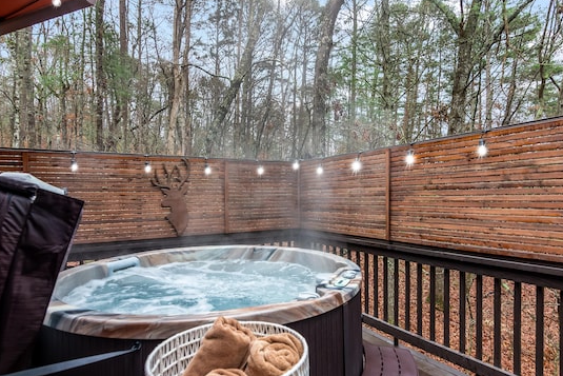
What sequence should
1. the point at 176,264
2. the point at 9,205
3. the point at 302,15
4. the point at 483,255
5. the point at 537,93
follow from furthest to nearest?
1. the point at 302,15
2. the point at 537,93
3. the point at 176,264
4. the point at 483,255
5. the point at 9,205

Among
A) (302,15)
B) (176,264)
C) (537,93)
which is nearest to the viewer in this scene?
(176,264)

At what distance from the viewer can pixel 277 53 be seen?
24.2 ft

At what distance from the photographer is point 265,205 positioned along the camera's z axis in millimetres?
4381

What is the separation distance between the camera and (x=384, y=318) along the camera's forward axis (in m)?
3.16

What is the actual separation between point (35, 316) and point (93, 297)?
1793 millimetres

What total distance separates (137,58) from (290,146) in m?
3.98

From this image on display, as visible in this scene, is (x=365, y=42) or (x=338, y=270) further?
(x=365, y=42)

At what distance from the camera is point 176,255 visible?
11.1 ft

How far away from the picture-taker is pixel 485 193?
2358 millimetres

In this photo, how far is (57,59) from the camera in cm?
580

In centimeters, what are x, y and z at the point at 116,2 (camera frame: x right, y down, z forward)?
(-317, -355, 636)

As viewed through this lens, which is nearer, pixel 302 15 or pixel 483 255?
pixel 483 255

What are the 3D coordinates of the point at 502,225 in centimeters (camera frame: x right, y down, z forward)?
(158, 27, 224)

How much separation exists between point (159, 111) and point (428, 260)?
232 inches

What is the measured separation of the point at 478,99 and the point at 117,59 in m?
6.29

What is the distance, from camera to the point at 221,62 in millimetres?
7420

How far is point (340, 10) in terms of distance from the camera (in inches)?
226

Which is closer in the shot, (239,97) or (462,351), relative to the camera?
(462,351)

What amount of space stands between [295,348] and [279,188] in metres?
3.51

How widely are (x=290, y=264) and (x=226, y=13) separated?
628cm

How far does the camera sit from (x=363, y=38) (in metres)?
5.85

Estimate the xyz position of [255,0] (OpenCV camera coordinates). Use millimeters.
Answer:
(-568, -4085, 7182)
